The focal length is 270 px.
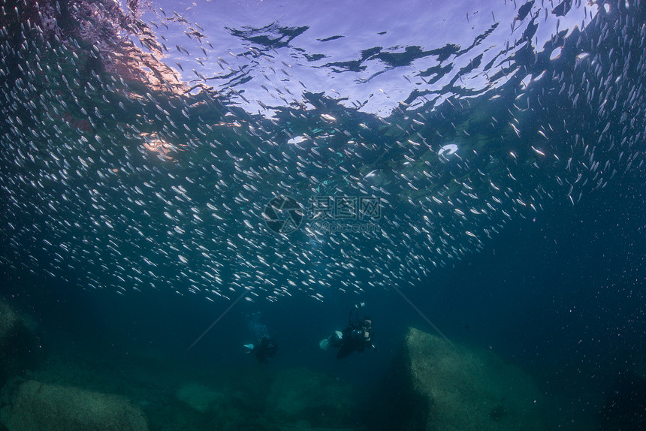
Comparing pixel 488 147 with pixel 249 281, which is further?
pixel 249 281

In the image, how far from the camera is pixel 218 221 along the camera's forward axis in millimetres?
21688

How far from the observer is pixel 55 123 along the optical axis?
12242 mm

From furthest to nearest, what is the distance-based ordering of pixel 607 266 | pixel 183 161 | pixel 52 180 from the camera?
pixel 607 266
pixel 52 180
pixel 183 161

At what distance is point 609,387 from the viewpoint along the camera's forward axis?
1484 cm

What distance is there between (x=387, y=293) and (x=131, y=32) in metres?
66.8

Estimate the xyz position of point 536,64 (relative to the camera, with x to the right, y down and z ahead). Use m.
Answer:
(7.63, -5.41, 9.78)

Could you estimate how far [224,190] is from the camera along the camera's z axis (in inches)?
665

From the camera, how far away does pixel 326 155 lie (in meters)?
13.5

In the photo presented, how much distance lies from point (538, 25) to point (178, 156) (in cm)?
1521

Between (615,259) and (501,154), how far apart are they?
62.6 metres

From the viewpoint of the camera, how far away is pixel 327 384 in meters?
19.3

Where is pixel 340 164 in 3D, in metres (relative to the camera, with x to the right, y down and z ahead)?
(0.92, -2.67, 14.23)

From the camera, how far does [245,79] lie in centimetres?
972

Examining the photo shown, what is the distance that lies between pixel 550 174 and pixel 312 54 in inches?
714

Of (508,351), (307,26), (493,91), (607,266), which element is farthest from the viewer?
(607,266)

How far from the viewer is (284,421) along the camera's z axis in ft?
45.3

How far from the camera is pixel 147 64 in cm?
920

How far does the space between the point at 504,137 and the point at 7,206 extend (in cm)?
3390

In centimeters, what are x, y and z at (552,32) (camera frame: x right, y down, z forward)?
(725, -578, 865)

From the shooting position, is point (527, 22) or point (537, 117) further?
point (537, 117)

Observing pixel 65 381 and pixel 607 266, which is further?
pixel 607 266

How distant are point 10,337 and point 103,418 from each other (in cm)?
859
